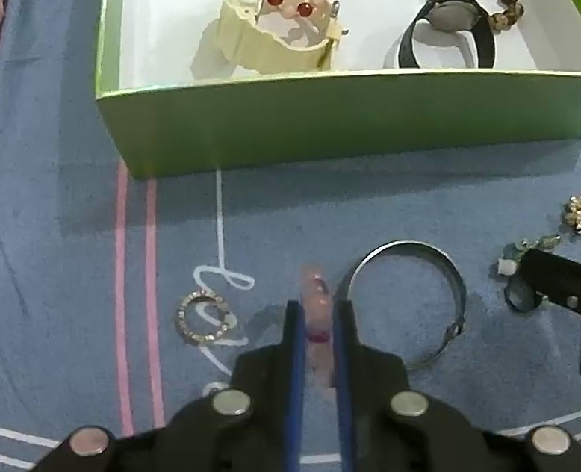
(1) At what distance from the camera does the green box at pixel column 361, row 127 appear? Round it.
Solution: about 0.19 m
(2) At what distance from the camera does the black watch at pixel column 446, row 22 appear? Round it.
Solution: about 0.24 m
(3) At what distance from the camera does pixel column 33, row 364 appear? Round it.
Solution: about 0.17 m
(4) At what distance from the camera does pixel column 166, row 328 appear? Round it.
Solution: about 0.19 m
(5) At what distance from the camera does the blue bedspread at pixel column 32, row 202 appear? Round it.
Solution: about 0.19 m
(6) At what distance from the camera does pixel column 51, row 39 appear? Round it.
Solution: about 0.21 m
